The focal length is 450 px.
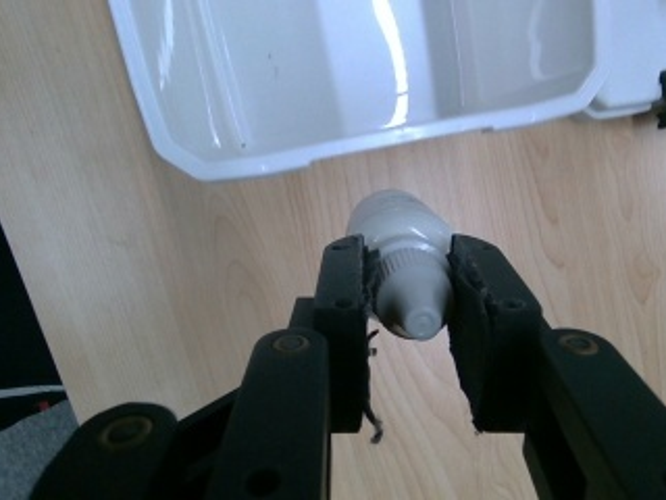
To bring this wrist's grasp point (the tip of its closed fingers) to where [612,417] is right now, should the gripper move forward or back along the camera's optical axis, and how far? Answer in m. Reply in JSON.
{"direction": "back", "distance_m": 0.056}

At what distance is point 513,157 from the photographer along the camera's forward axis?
0.300 meters

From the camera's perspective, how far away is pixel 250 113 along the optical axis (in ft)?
0.932

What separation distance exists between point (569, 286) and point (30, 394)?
0.450 m

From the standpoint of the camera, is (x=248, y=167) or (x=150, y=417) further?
(x=248, y=167)

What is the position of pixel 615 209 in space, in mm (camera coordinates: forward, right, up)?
(311, 205, 30)

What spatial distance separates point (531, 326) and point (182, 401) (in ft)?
0.943

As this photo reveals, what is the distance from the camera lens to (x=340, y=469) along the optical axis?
1.080 feet

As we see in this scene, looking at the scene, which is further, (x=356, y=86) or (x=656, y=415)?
(x=356, y=86)

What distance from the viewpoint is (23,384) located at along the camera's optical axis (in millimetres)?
392

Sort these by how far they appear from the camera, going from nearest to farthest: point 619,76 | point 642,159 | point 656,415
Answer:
point 656,415, point 619,76, point 642,159

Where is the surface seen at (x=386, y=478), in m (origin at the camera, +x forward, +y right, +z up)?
(0.333, 0.040, -0.170)

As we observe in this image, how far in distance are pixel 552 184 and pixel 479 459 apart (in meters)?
0.213

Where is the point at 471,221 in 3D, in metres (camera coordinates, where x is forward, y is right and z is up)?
(0.306, 0.096, 0.019)

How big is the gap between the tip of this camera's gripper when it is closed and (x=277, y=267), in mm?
199

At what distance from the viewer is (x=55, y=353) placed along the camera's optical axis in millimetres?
302

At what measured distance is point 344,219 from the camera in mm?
300

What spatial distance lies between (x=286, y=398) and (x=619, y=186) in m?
0.332

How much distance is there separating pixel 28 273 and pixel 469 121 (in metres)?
0.278

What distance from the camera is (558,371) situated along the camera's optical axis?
64 millimetres

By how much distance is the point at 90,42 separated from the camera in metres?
0.274

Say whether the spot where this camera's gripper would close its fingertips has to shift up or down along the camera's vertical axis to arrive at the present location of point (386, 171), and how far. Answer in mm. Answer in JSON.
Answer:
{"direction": "up", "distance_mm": 60}

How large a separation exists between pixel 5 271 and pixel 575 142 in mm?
435

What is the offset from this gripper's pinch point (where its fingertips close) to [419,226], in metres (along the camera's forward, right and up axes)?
(0.005, 0.004, 0.015)

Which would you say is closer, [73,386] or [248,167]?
[248,167]

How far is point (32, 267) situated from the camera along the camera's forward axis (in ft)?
0.962

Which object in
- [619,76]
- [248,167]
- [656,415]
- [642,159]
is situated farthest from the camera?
[642,159]
